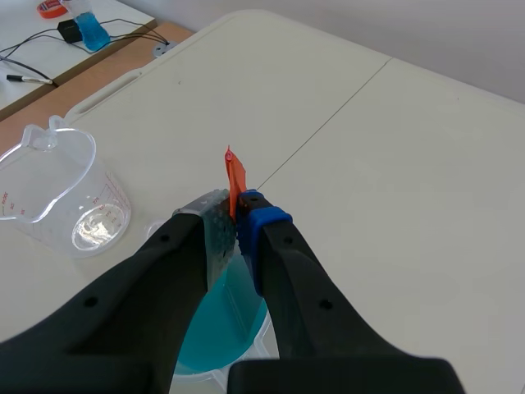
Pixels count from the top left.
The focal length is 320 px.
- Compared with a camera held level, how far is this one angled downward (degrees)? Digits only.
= 57
